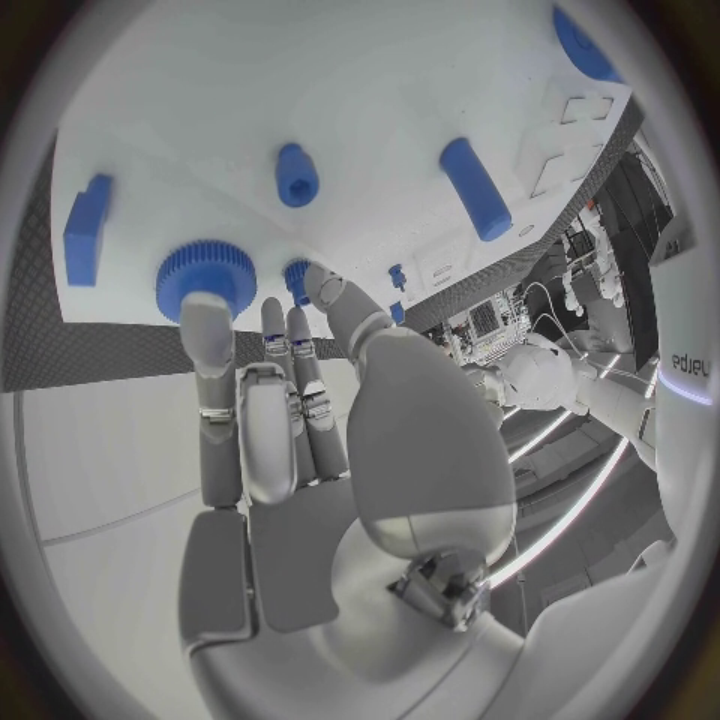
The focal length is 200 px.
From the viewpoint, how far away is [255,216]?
8.3 cm

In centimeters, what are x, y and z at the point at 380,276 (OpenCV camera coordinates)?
(2.7, -6.8, 19.9)

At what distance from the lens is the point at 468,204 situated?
7.1 centimetres

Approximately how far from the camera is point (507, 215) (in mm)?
63

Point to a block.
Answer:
[87, 228]

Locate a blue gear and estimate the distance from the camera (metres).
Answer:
[204, 273], 0.085 metres

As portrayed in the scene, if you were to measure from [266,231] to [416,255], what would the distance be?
0.465 feet

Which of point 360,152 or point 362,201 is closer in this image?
point 360,152

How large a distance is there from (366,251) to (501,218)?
0.10 meters

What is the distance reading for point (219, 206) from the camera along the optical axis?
0.07 metres

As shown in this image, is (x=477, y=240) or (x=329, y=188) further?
(x=477, y=240)

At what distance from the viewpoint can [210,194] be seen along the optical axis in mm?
61

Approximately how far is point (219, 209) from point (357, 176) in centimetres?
6.3

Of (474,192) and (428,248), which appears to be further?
(428,248)

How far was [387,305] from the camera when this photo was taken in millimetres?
286

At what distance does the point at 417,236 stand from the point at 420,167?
0.08 meters

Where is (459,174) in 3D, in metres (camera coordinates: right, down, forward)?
(0.048, -0.067, 0.069)

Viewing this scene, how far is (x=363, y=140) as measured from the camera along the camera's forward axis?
0.204 ft

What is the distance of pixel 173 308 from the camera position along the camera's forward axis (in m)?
0.09
